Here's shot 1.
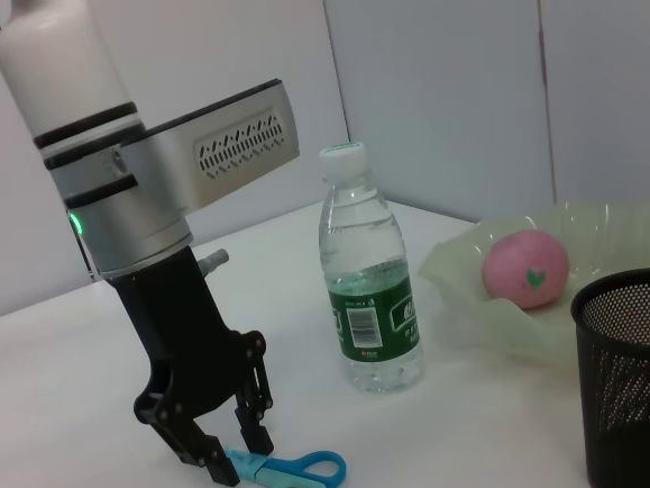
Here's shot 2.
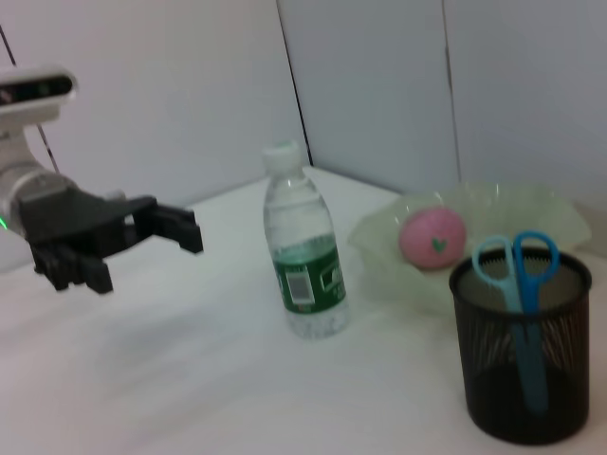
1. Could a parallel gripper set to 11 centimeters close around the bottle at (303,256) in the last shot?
yes
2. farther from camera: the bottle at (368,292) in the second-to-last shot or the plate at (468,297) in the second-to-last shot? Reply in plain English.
Comparing the plate at (468,297) in the second-to-last shot and the bottle at (368,292) in the second-to-last shot, the more distant object is the plate.
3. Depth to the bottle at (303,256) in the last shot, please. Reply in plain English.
The bottle at (303,256) in the last shot lies at roughly 48.8 centimeters from the camera.
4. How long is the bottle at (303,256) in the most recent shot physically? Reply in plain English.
Along its longest axis, the bottle at (303,256) in the most recent shot measures 17.8 centimeters.
